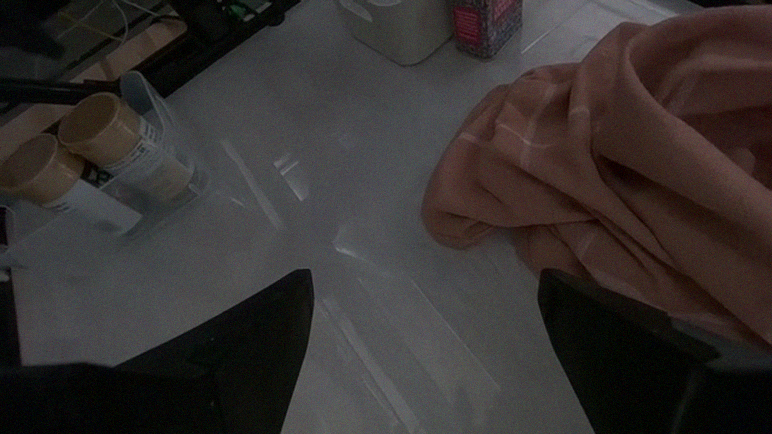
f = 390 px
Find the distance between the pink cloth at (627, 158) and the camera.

0.22 metres

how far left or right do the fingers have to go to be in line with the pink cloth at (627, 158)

0.12 metres right

